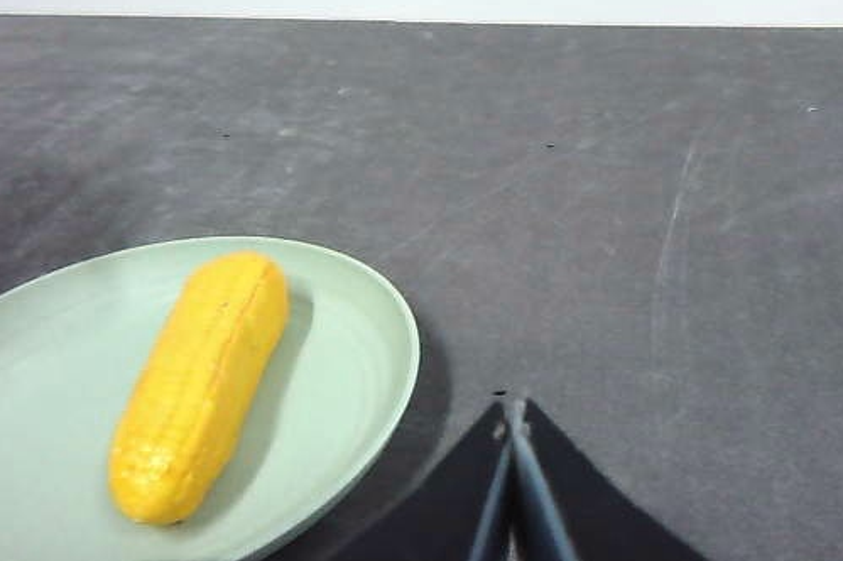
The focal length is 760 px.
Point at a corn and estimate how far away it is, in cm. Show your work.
Location: (179, 428)
Edges: (145, 365), (246, 408)
Apparent span = sqrt((246 - 145)^2 + (408 - 365)^2) = 110 px
Physical span ≈ 3.7 cm
Distance from the camera = focal length * physical span / apparent span = 760 * 3.7 / 110 = 25.6 cm
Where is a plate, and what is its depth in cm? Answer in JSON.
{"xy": [54, 350], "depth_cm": 32.5}
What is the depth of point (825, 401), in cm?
30.4
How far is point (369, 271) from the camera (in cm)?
33.9
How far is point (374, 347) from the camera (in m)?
0.320
